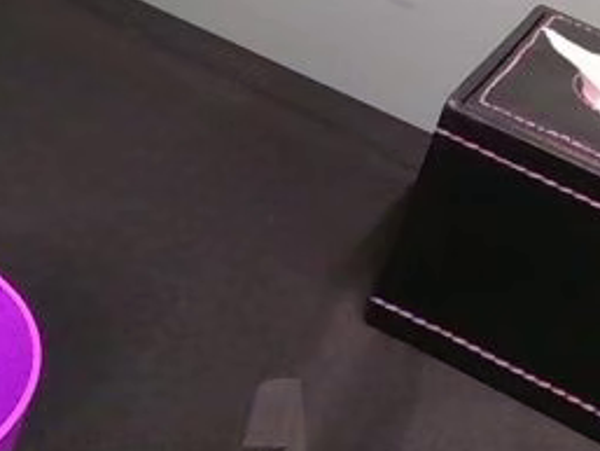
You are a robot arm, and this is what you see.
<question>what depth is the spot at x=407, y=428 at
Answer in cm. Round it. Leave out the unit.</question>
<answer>31</answer>
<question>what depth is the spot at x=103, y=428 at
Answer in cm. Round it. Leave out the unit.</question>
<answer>28</answer>
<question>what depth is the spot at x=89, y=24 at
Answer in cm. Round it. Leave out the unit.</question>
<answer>46</answer>
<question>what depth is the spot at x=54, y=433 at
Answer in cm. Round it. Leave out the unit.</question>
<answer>28</answer>
